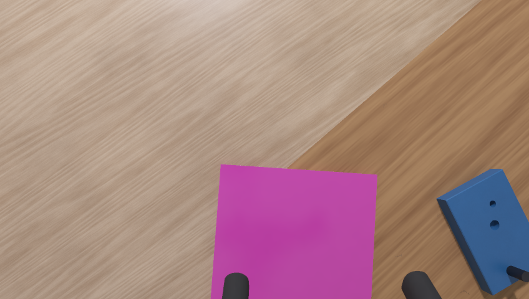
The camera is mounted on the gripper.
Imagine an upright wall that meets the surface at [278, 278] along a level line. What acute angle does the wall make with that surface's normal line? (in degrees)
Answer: about 0 deg
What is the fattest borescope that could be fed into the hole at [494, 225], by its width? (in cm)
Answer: about 0.7 cm
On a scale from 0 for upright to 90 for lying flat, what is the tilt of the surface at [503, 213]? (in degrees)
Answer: about 90 deg
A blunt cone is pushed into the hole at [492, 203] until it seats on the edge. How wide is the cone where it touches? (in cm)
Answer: about 0.5 cm
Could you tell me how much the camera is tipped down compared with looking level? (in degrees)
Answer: about 84 deg
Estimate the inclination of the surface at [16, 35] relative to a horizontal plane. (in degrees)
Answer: about 0 deg
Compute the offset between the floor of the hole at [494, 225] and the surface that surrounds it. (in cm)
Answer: about 0.4 cm
